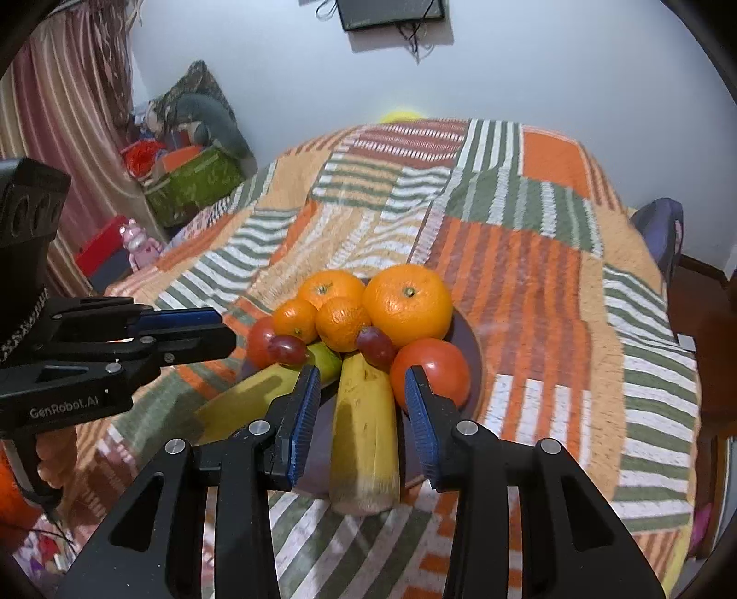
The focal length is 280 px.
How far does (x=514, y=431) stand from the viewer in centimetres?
15.0

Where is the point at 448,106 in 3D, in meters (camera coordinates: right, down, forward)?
(0.351, -0.789, 0.889)

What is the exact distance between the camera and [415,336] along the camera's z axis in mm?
182

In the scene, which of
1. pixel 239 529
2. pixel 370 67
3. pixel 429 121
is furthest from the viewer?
pixel 370 67

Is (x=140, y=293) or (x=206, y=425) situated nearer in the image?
(x=206, y=425)

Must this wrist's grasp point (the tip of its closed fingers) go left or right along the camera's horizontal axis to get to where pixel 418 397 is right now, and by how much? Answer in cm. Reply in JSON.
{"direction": "right", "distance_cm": 2.0}

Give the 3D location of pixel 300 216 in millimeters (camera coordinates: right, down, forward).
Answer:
(-85, -126, 384)

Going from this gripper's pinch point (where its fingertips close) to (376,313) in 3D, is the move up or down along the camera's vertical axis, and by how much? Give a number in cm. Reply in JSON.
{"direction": "up", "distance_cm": 3.1}

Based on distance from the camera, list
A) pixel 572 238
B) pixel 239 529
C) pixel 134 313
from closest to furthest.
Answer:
1. pixel 239 529
2. pixel 134 313
3. pixel 572 238

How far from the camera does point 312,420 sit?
0.317 ft

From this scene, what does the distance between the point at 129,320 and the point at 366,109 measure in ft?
4.081

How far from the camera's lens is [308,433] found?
89 mm

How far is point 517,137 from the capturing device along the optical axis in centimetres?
38.2

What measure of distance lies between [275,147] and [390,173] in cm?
121.8

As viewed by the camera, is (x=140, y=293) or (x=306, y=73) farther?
(x=306, y=73)

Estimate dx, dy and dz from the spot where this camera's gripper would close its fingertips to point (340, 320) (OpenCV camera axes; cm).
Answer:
(-1.4, -2.7, 4.8)

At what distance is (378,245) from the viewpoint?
30.4 cm

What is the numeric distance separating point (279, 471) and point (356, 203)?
1.193 feet

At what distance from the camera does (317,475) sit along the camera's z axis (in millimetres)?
155

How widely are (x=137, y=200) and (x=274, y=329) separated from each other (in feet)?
5.549

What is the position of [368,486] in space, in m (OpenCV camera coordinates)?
(0.004, 0.080, 0.107)

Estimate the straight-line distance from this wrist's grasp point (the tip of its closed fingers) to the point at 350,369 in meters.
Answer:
0.047

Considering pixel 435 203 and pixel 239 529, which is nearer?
pixel 239 529

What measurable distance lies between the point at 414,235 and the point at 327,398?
190mm

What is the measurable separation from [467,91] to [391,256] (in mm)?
1010

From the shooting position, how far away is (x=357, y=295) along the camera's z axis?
0.721 ft

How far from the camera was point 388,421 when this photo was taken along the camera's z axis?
0.143 meters
